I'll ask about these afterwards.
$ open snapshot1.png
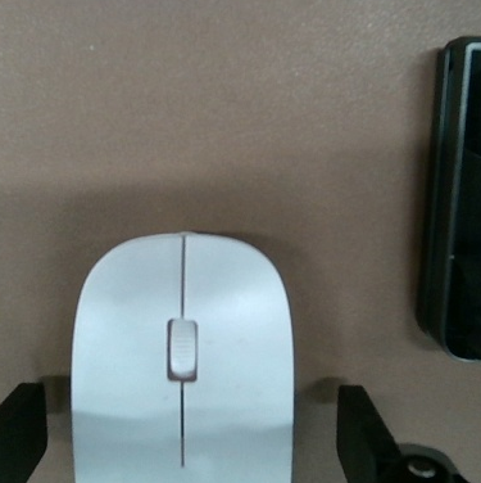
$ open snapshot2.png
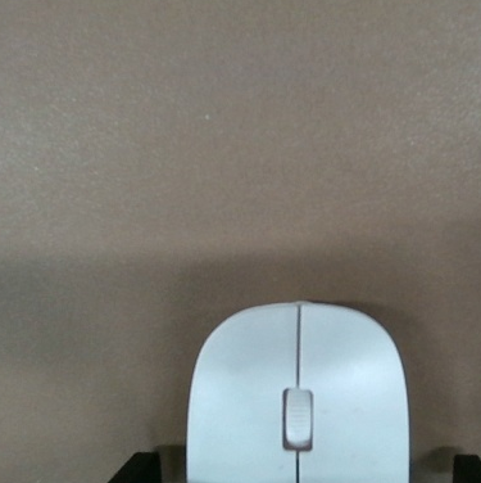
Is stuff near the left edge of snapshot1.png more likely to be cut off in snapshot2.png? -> no
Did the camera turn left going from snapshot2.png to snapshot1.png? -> no
